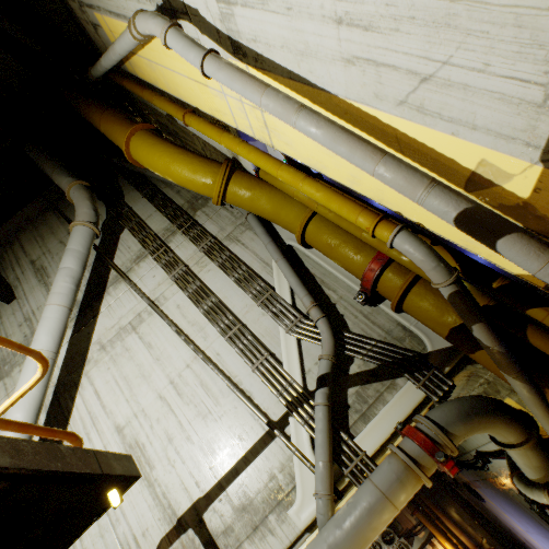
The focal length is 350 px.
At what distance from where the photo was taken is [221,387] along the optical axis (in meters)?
6.24

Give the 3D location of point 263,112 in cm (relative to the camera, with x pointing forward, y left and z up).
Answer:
(510, 17, 233)

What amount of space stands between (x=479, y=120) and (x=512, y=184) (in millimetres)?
594

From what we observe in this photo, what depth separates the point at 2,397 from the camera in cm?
742

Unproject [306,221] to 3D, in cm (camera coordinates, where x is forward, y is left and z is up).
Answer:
(644, -58, 96)

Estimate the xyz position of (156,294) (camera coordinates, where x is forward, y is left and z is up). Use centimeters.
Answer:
(777, 266, -46)

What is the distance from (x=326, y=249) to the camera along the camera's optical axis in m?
6.35

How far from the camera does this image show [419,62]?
278 centimetres

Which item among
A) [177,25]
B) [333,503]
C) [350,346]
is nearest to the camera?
[177,25]

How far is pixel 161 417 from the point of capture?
624cm

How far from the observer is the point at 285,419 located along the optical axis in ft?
18.6

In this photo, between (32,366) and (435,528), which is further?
(435,528)

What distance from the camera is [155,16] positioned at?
14.4 ft

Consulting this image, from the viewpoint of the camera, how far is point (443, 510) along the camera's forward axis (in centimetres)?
1787

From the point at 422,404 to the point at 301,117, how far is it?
4.46 meters

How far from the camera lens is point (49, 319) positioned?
650 cm

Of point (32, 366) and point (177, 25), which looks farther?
point (32, 366)

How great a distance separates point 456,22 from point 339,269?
4.63m

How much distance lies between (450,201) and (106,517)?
22.3 feet

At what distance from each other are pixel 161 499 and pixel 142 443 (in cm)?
99

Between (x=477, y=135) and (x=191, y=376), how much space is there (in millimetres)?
5698

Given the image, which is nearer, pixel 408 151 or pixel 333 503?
pixel 408 151

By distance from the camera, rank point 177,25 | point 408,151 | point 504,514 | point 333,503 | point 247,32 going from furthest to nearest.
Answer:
point 504,514
point 333,503
point 177,25
point 247,32
point 408,151
